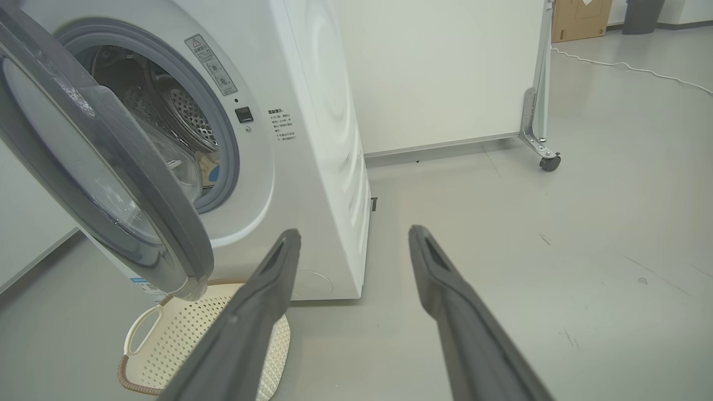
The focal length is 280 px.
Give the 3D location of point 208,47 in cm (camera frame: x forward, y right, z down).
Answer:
(35.7, -19.3, -20.2)

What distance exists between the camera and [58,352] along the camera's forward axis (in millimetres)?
729

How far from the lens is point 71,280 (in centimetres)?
100.3

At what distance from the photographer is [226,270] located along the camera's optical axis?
24.26 inches

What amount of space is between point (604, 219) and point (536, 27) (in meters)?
0.63

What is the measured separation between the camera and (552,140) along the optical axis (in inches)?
42.93

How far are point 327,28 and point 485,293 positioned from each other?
660 millimetres

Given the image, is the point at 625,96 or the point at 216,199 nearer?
the point at 216,199

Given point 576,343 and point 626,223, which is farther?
point 626,223

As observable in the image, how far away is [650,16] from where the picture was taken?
6.791 ft

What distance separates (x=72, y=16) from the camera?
0.32m

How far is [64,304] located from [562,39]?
3.49 metres

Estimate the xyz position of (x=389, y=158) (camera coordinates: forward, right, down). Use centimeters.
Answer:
(124.4, 15.5, -18.9)

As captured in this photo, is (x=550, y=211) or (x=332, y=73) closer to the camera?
(x=332, y=73)

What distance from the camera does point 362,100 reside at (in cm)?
100.5

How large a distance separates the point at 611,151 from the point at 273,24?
1184 millimetres

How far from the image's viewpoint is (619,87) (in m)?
1.38
